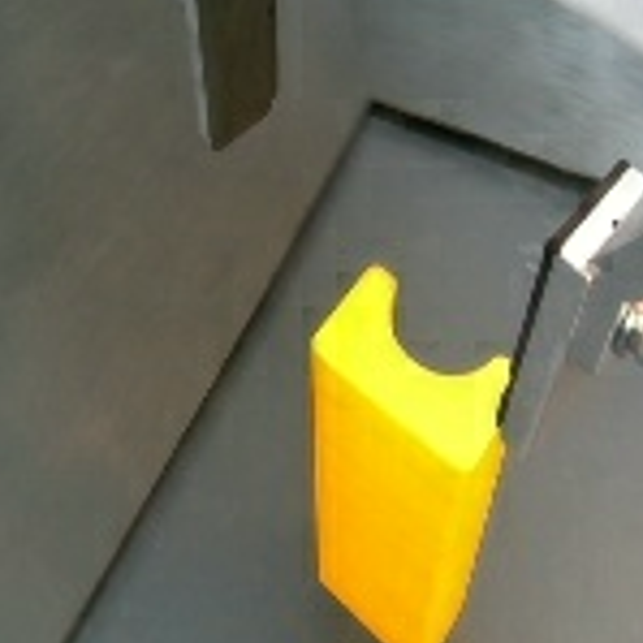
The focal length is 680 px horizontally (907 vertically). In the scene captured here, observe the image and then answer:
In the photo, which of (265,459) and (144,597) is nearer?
(144,597)

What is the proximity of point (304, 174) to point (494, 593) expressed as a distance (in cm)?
17.6

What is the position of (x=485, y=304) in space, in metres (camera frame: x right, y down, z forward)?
(0.077, -0.006, 0.317)

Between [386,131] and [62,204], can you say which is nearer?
[62,204]

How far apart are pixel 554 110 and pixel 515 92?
2.1 cm

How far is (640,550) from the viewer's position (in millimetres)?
252

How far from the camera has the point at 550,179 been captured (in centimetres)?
35.8

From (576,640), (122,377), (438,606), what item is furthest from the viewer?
(122,377)

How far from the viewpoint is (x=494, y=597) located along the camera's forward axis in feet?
0.800

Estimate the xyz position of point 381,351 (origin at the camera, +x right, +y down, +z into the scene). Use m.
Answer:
(0.015, 0.006, 0.172)

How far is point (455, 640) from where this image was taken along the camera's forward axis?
0.236 meters

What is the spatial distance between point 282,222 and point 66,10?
11.3cm

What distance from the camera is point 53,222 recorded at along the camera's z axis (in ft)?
0.816

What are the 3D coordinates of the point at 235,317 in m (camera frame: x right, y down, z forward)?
(-0.038, -0.001, 0.298)

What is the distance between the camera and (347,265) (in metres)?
0.331

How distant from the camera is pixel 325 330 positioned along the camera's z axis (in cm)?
17.6

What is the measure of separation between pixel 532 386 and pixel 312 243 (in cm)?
22.4

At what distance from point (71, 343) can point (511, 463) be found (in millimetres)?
173

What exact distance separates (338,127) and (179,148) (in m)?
0.102

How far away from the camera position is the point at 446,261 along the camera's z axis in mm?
331

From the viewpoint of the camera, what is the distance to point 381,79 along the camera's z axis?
15.06 inches

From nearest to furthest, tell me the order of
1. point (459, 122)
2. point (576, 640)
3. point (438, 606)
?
point (438, 606) < point (576, 640) < point (459, 122)

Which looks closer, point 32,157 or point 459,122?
point 32,157
